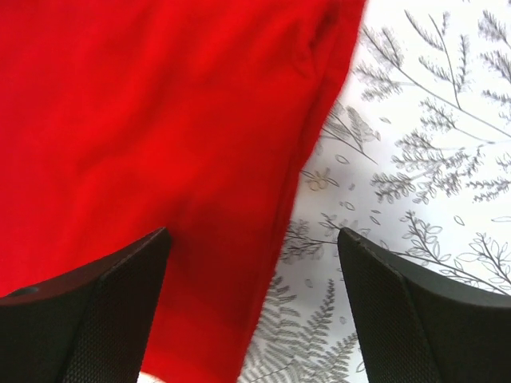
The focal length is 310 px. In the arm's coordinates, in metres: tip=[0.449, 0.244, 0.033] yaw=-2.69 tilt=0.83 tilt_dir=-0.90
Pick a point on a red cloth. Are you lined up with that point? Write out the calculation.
Red cloth: at (153, 113)
Going straight down, the gripper lands at: (254, 233)
Gap right in the image ~ -0.049 m
Gap up in the image ~ 0.058 m
Image right, in the arm's axes = (cos(yaw), sin(yaw)) = (cos(-2.69), sin(-2.69)) = (-0.900, -0.436)
Image up, in the arm's axes = (-sin(yaw), cos(yaw)) = (0.436, -0.900)
Move = gap right * image right + gap up * image up = -0.049 * (-0.900, -0.436) + 0.058 * (0.436, -0.900) = (0.069, -0.031) m
Target = tip + move = (0.449, 0.244) + (0.069, -0.031) = (0.518, 0.213) m
Length of the move = sqrt(0.069**2 + (-0.031)**2) = 0.076 m
Lined up (within 0.02 m)? 0.076 >= 0.02, so no
